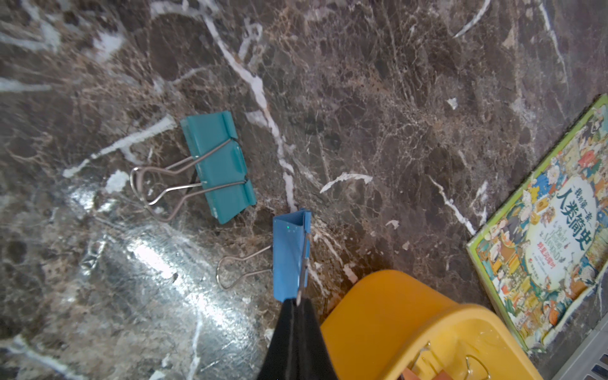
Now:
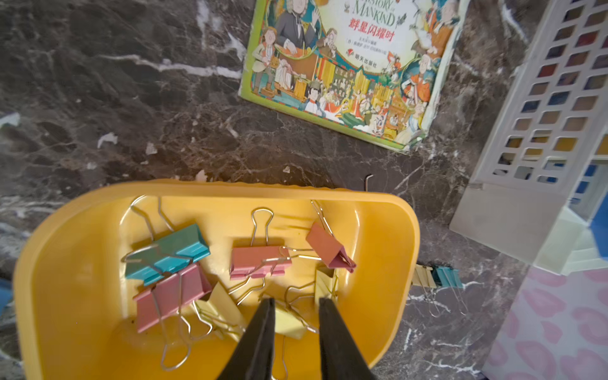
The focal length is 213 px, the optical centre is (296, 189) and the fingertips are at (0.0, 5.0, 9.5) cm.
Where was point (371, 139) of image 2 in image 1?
[512, 329]
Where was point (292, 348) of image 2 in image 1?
out of view
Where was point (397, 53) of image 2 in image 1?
[551, 279]
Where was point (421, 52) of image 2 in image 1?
[562, 287]
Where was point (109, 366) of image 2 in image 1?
out of view
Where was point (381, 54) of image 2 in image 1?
[543, 273]
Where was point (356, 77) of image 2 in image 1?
[525, 279]
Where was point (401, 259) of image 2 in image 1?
out of view
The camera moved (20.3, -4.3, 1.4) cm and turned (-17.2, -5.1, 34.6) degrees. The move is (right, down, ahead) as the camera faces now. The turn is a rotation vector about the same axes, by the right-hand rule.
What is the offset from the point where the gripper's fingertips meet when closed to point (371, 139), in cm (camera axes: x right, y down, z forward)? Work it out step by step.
Match in image 1: (512, 329)
Lens distortion: small
Without the rotation = (512, 329) rotated by (17.2, 5.1, -34.6) degrees = (567, 112)
Shift in x = 567 - 371 = 196 px
Pixels from centre = 567 - 296 = 271 px
Depth = (focal length * move right - pixels from centre * move ahead) / shift = (213 * 20.3 - 271 * 1.4) / 196 = (4323.9 - 379.4) / 196 = 3944.5 / 196 = 20.1 cm
Right of the camera: about 7.1 cm
Down from the camera: about -4.4 cm
Offset = (right, down, depth) - fingertips = (7.1, -4.4, 20.1) - (0.0, 5.0, 9.5) = (7.1, -9.4, 10.6) cm
Is that point where the fingertips would close? no
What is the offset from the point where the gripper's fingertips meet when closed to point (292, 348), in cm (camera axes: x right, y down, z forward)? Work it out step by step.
Match in image 1: out of view, so can't triangulate
Depth: about 20.5 cm
Right of the camera: about -0.4 cm
Down from the camera: about 14.3 cm
Offset = (right, down, depth) - fingertips = (-0.4, 14.3, 20.5) - (0.0, 5.0, 9.5) = (-0.4, 9.3, 11.0) cm
Is that point where the fingertips would close? no
